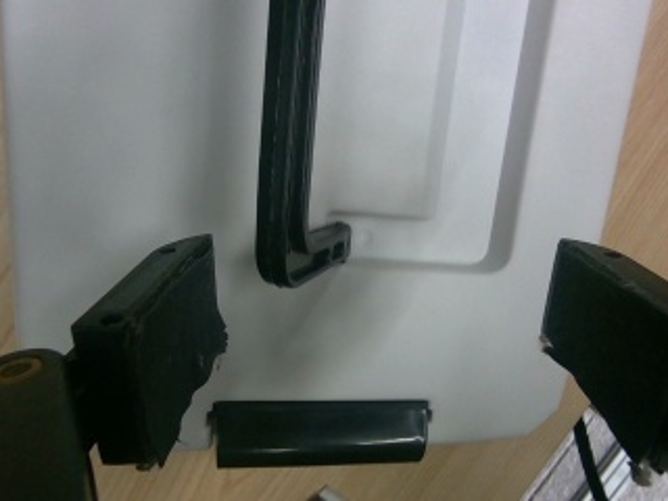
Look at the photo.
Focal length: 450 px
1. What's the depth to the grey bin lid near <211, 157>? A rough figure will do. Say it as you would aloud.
one hundred twenty-five millimetres
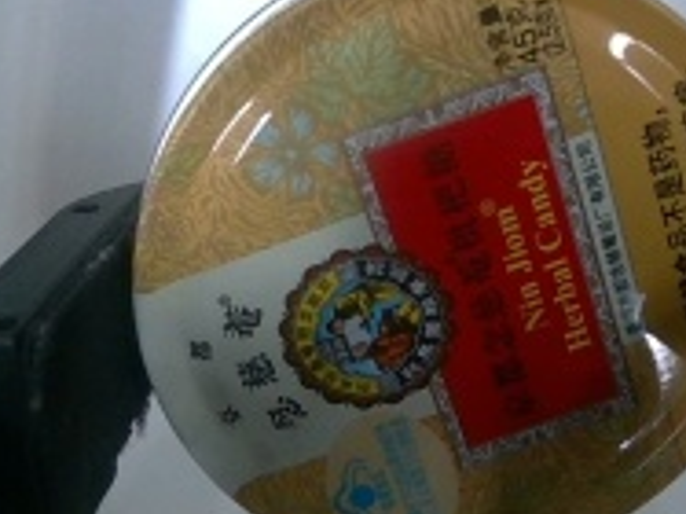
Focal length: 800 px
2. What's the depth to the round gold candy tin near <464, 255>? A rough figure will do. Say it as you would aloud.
seventy-nine millimetres
